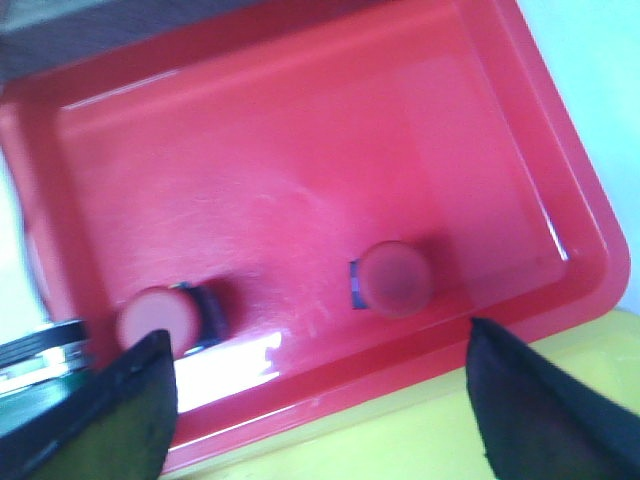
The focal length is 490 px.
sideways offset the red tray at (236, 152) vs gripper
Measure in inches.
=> I'd say 2.3 inches to the left.
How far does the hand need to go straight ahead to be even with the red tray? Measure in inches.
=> Around 9.0 inches forward.
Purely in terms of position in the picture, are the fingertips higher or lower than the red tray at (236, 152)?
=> In the picture, the fingertips appear lower than the red tray at (236, 152).
